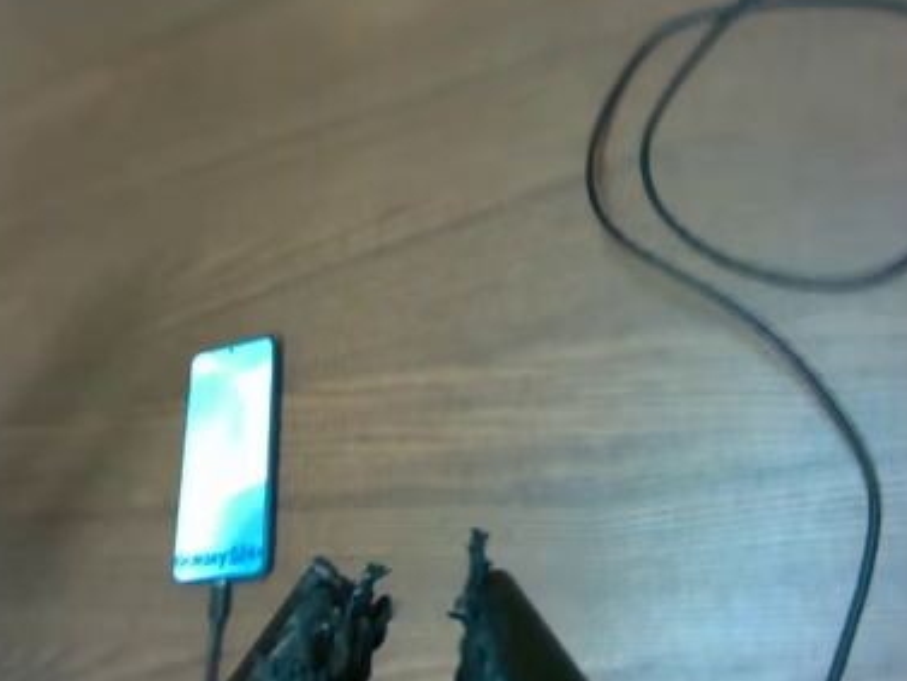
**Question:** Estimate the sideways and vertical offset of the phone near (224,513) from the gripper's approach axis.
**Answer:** 129 millimetres left, 248 millimetres down

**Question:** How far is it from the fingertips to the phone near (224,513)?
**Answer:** 432 millimetres

